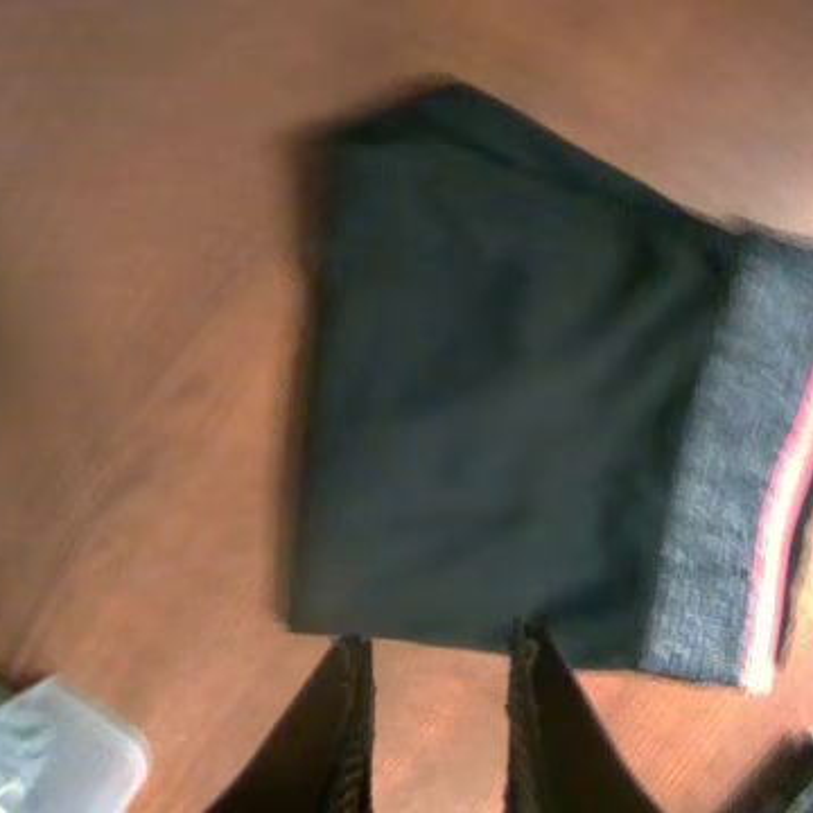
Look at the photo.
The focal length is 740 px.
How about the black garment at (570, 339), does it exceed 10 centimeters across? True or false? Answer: True
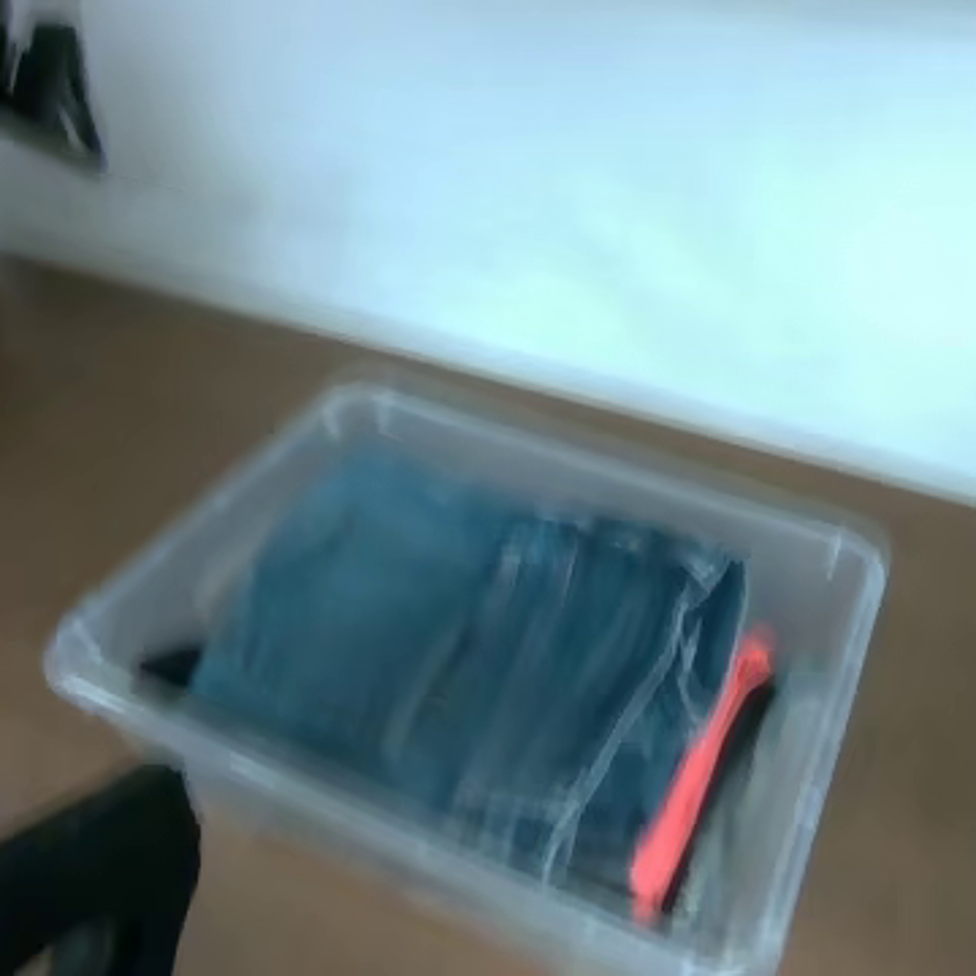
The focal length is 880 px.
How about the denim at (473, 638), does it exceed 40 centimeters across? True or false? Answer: False
